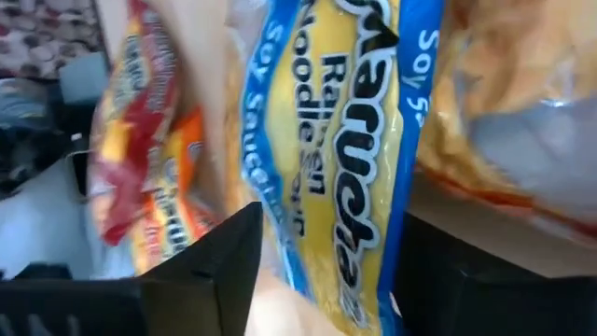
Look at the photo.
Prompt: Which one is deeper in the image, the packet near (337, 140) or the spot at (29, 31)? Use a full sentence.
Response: Given the spot at (29, 31) and the packet near (337, 140), the farther one from the lens is the spot at (29, 31).

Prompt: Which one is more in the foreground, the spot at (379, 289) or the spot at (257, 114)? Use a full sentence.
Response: Of the spot at (379, 289) and the spot at (257, 114), the lower depth value goes to the spot at (379, 289).

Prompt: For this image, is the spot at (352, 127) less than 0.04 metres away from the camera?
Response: no

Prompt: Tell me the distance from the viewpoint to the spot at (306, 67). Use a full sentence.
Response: The camera depth at the spot at (306, 67) is 0.089 metres.

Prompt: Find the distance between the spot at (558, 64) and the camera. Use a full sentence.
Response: The distance from the camera to the spot at (558, 64) comes out to 0.077 metres.

